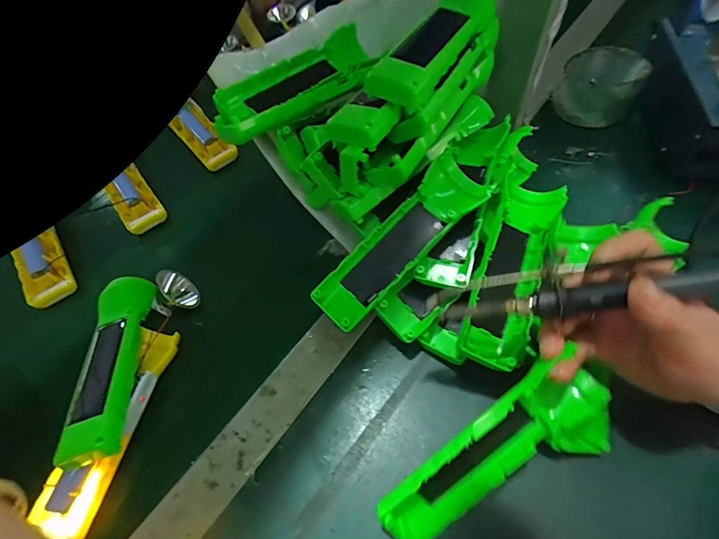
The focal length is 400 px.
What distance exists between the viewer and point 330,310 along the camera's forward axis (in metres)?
0.304

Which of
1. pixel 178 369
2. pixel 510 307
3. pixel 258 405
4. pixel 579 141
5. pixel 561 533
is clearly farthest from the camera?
pixel 579 141

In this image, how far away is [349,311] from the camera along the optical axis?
307 millimetres

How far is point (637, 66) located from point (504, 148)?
0.698ft

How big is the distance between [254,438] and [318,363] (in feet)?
0.245

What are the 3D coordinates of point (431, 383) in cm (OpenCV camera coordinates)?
(5.8, 9.2, 32.0)

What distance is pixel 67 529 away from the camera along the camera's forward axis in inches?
10.78

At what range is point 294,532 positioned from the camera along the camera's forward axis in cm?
27.7

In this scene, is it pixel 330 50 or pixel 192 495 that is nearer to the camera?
pixel 192 495

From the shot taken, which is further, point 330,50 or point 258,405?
point 330,50

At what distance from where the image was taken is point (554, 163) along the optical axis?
1.390 ft

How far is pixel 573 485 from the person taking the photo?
0.280 m

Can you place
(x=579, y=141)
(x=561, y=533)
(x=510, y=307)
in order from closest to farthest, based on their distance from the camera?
1. (x=510, y=307)
2. (x=561, y=533)
3. (x=579, y=141)

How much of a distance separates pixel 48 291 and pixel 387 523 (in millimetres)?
373

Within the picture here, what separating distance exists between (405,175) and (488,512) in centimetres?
24.7

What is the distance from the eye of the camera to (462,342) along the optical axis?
27.5cm

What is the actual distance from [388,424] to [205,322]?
0.204 metres

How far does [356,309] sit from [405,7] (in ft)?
0.954

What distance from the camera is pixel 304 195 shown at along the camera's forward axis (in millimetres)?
367

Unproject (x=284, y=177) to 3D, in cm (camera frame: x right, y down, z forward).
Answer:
(-6.8, -8.4, 36.2)

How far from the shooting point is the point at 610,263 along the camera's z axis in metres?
0.223

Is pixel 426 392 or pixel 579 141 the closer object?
pixel 426 392

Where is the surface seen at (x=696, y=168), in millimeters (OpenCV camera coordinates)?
(317, -95, 374)
